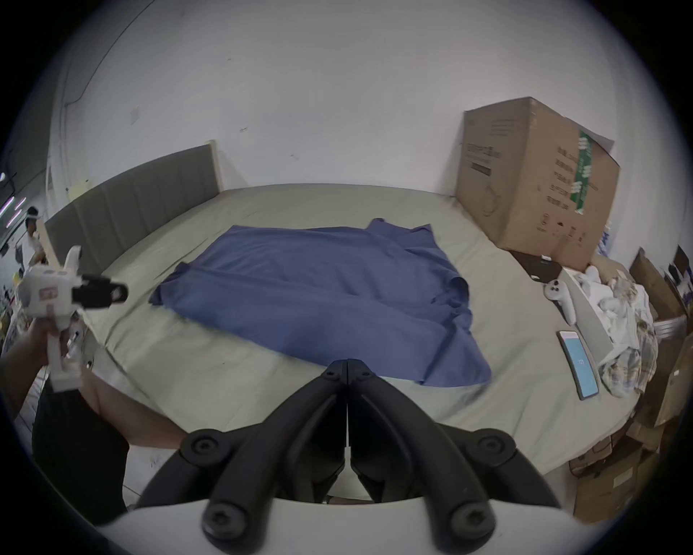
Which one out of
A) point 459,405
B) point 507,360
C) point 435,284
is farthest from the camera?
point 435,284

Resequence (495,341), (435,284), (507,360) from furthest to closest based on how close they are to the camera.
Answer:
1. (435,284)
2. (495,341)
3. (507,360)

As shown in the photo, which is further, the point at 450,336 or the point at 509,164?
the point at 509,164

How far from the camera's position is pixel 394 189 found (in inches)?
39.49

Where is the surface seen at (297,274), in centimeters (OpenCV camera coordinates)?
(-10.2, -0.7, 41.8)

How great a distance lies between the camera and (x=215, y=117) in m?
0.889

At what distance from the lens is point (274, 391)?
228 millimetres

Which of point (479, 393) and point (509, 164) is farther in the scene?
point (509, 164)

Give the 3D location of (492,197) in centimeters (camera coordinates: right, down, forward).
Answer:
(52.6, -28.8, 57.8)

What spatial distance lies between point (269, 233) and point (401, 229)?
391mm

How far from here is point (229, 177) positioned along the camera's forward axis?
3.807 feet

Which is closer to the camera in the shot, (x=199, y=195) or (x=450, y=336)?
(x=450, y=336)

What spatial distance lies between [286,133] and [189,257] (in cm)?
90.5

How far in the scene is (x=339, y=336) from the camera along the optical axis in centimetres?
28.1

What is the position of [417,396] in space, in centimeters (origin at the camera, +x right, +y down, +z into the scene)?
(9.0, 15.1, 22.4)

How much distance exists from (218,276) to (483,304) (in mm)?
566

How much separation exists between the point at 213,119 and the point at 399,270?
1.501 metres

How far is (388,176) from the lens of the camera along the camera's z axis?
1031 mm

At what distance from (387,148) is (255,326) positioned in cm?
106.0

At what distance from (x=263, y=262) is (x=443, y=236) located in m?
0.515

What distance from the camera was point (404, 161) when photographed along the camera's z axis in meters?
0.963

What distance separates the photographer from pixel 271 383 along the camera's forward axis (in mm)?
237

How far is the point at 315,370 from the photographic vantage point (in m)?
0.256
